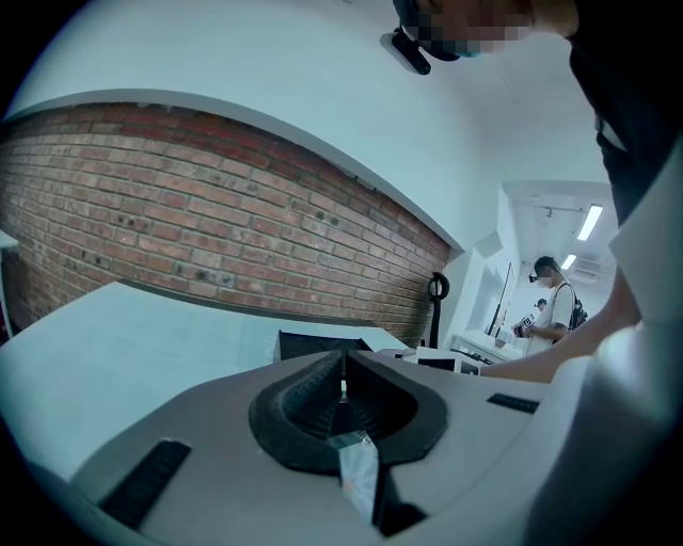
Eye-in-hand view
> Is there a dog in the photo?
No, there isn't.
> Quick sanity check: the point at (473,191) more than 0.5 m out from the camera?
Yes
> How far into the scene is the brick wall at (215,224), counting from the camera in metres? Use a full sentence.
The range from the camera to the brick wall at (215,224) is 0.464 m.
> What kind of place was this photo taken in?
It was taken indoors, in a room with white tables and ceiling lights.
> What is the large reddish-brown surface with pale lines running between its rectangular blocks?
It is a brick wall.
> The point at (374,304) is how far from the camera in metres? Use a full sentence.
Relative to the camera, the point at (374,304) sits at a depth of 0.885 m.
